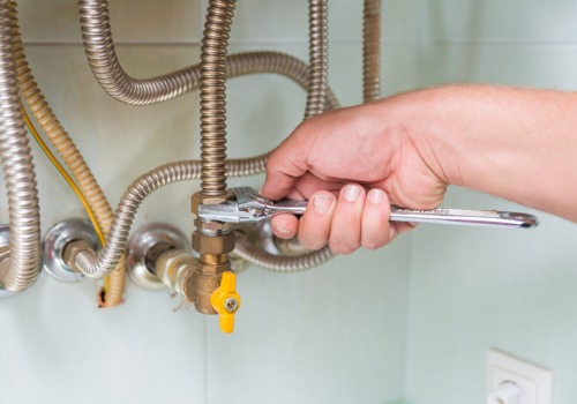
How distant is the brass fitting at (209, 254) from the yellow electrical wire at (68, 180)?
The segment joining the yellow electrical wire at (68, 180) and the brass fitting at (209, 254) has a length of 0.121 meters.
How far from the camera would you say the brass fitting at (209, 254) is?
The brass fitting at (209, 254) has a depth from the camera of 0.743 meters.
What is the direct line distance between the flexible metal hose at (67, 156) and point (112, 308)?
The distance of the flexible metal hose at (67, 156) from point (112, 308) is about 0.138 meters.
Judging from the image, how far is point (283, 222) from point (175, 60)?
The actual distance between point (283, 222) and point (175, 60) is close to 0.158 meters.
Depth to the flexible metal hose at (67, 156), please.
From where the picture was taken, the flexible metal hose at (67, 156) is about 0.755 meters away.
Could you check if point (283, 222) is closer to the camera than 1 meter?
Yes
In this picture, how far from the camera is the yellow electrical wire?
Relative to the camera, the yellow electrical wire sits at a depth of 0.779 meters.
